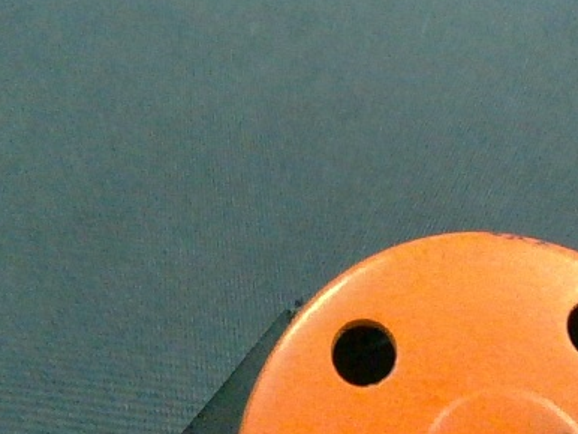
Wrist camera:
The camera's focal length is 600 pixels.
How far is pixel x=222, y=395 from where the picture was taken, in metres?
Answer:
0.078 m
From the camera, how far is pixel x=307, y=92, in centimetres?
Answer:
29.0 cm
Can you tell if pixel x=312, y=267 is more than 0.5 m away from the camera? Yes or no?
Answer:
no
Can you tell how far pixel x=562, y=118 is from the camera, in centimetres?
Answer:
26.8 cm
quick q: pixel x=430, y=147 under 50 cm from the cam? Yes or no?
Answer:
yes
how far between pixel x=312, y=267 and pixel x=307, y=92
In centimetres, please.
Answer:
10.2 cm
